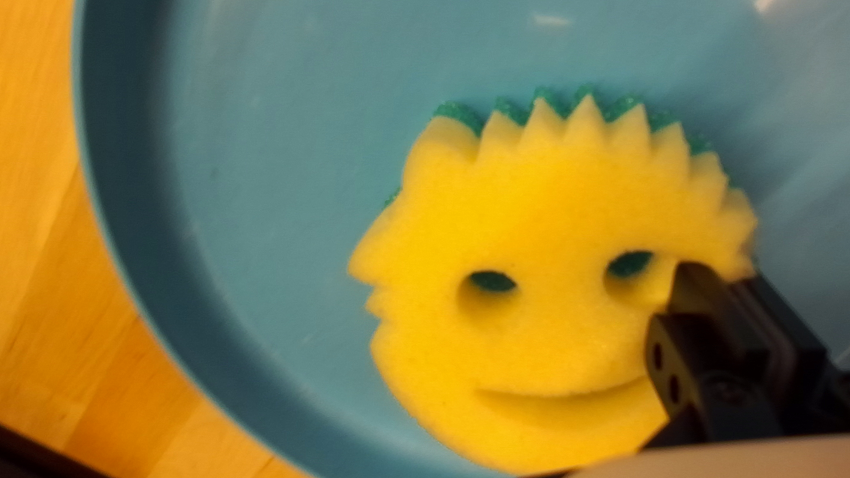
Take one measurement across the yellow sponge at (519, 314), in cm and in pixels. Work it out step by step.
Actual size ≈ 10.0 cm
Edges: (444, 443), (643, 106)
Size in pixels = √((643 − 444)² + (443 − 106)²) = 391 px
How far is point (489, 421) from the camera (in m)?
0.174
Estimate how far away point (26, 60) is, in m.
0.176
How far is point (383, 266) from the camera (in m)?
0.156
